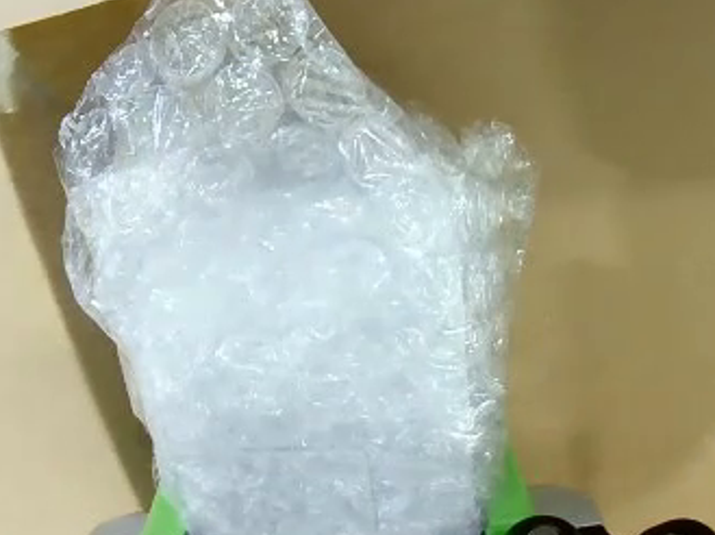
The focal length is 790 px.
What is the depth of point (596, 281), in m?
0.202
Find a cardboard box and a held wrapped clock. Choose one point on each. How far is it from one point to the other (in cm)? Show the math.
Cardboard box: pixel (674, 131), depth ~ 18.1 cm
Held wrapped clock: pixel (294, 327), depth ~ 10.3 cm
Gap across the image ~ 9.6 cm
Depth gap = 18.1 - 10.3 = 7.8 cm
Total distance = sqrt(gap across the image**2 + depth gap**2) = sqrt(9.6**2 + 7.8**2) = 12.4 cm
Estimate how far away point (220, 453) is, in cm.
11.0
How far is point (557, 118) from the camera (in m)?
0.187
